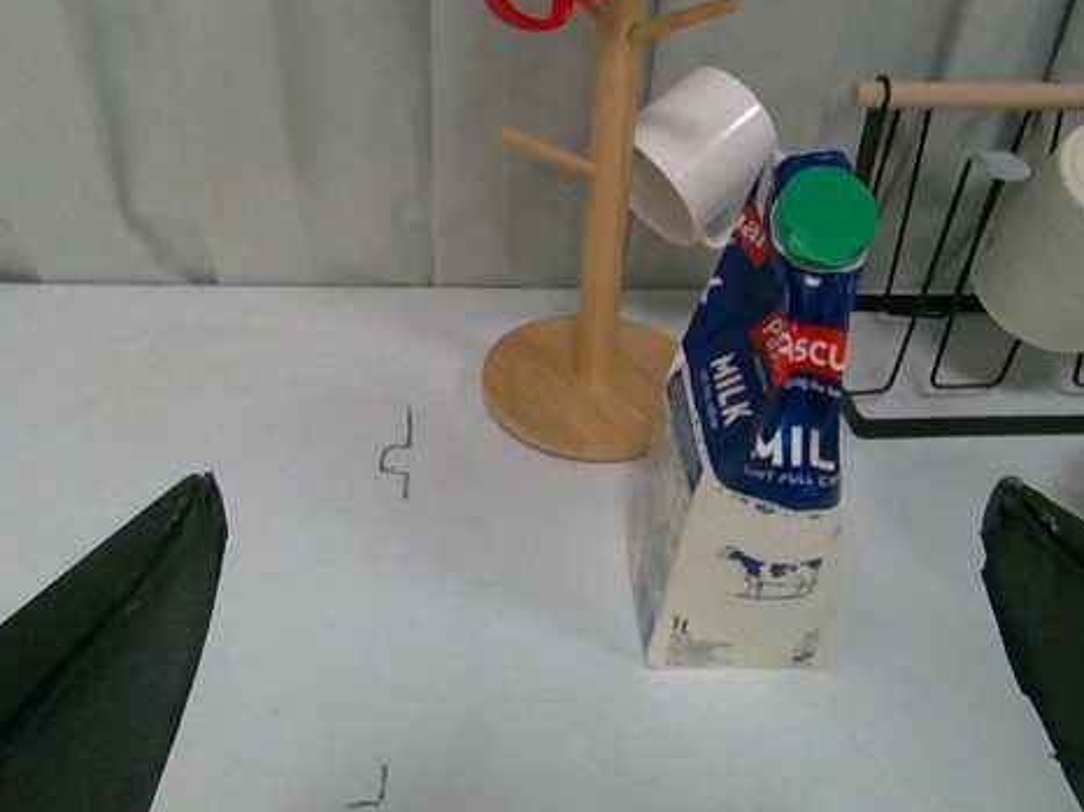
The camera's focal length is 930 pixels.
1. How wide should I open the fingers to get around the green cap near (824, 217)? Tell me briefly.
1.2 inches wide.
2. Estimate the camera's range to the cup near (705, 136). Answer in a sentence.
That's 18.1 inches.
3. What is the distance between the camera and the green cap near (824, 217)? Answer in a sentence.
I'd say 11.1 inches.
